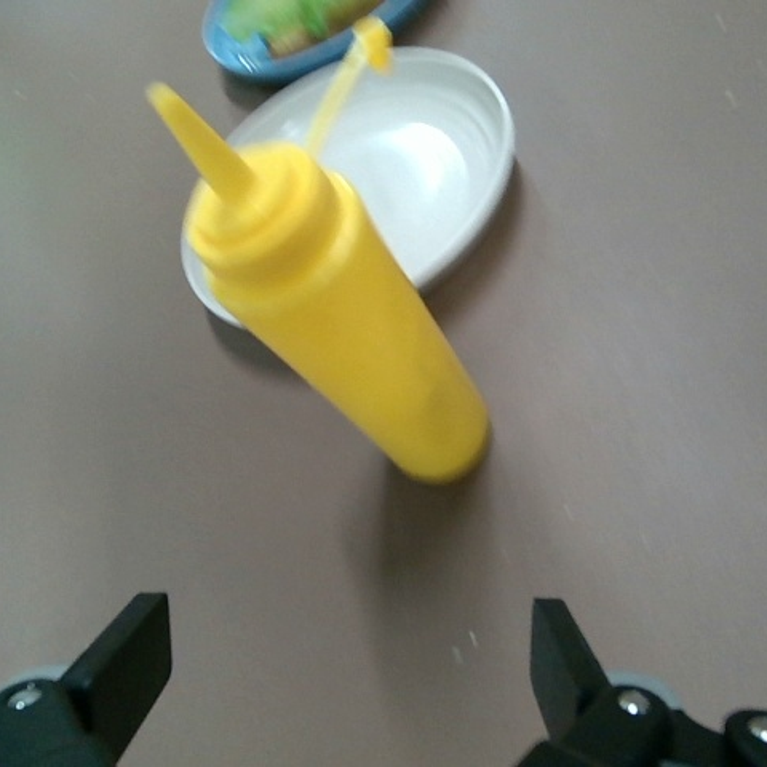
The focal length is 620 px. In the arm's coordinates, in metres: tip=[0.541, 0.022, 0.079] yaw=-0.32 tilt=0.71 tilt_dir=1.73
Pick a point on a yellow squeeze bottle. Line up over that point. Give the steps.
Yellow squeeze bottle: pixel (294, 256)
Spot straight below the gripper: (449, 642)
Gap right in the image ≈ 0.009 m (measured parallel to the ground, though from here the point appears left of the landing spot)
Gap up in the image ≈ 0.072 m
Image right, in the arm's axes = (cos(yaw), sin(yaw)) = (cos(-0.32), sin(-0.32)) = (0.949, -0.315)
Image up, in the arm's axes = (-sin(yaw), cos(yaw)) = (0.315, 0.949)
Move = gap right · image right + gap up · image up = 0.009 · (0.949, -0.315) + 0.072 · (0.315, 0.949) = (0.031, 0.065) m
Goal = tip + move = (0.541, 0.022) + (0.031, 0.065) = (0.572, 0.087) m
Distance to move = √(0.031² + 0.065²) = 0.072 m
Lined up before the move (within 0.02 m)? 0.072 ≥ 0.02, so no
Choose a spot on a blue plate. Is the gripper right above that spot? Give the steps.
Blue plate: pixel (250, 59)
Spot straight below the gripper: (449, 642)
Gap right in the image ≈ -0.125 m
Gap up in the image ≈ 0.397 m
Image right, in the arm's axes = (cos(yaw), sin(yaw)) = (cos(-0.32), sin(-0.32)) = (0.949, -0.315)
Image up, in the arm's axes = (-sin(yaw), cos(yaw)) = (0.315, 0.949)
Move = gap right · image right + gap up · image up = -0.125 · (0.949, -0.315) + 0.397 · (0.315, 0.949) = (0.006, 0.416) m
Goal = tip + move = (0.541, 0.022) + (0.006, 0.416) = (0.547, 0.438) m
Distance to move = √(0.006² + 0.416²) = 0.416 m
Lined up (within 0.02 m)? 0.416 ≥ 0.02, so no
